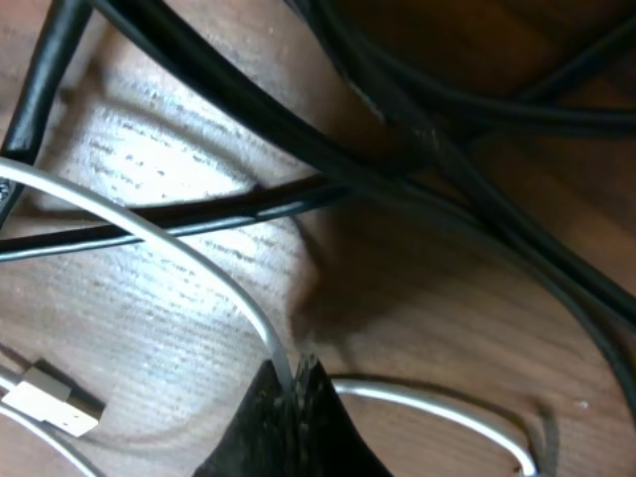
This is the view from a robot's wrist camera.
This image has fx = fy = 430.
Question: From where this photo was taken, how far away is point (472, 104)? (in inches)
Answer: 2.8 inches

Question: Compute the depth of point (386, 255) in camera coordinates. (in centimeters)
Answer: 9.1 centimeters

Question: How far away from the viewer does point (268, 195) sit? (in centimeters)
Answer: 8.3 centimeters

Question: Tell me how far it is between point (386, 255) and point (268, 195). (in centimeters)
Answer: 2.8 centimeters

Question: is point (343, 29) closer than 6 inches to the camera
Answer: yes

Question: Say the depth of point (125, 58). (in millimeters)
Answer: 71 millimeters

